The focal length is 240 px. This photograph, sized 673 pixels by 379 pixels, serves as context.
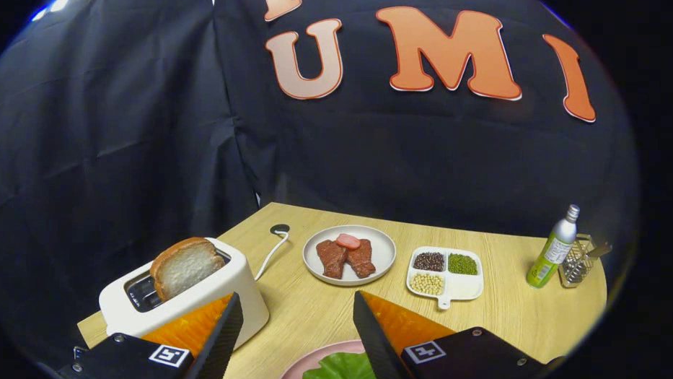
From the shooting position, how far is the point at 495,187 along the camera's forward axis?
0.56 metres

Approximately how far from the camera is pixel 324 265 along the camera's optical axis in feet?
1.50

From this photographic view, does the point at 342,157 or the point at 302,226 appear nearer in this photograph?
the point at 302,226

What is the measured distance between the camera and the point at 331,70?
0.69 m

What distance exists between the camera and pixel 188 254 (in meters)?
0.20

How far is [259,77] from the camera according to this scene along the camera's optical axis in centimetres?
85.8

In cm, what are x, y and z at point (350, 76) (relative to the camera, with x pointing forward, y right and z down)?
(66.7, 5.7, -40.7)

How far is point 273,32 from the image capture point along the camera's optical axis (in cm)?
72.3

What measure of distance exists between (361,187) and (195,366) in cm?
77.5

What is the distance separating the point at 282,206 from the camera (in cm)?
80.4

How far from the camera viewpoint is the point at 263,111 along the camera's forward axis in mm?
925

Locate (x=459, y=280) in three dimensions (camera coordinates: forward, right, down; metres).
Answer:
(0.381, 0.246, 0.192)

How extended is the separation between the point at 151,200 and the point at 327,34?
931mm

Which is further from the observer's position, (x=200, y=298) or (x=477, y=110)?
(x=477, y=110)

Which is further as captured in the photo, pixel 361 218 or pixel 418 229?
pixel 361 218

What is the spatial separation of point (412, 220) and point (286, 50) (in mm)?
829

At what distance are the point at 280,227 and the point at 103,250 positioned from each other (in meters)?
0.66

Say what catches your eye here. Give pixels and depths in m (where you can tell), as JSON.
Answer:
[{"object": "wooden table", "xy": [508, 321]}, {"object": "cloth-walled table", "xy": [319, 312], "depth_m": 0.350}]
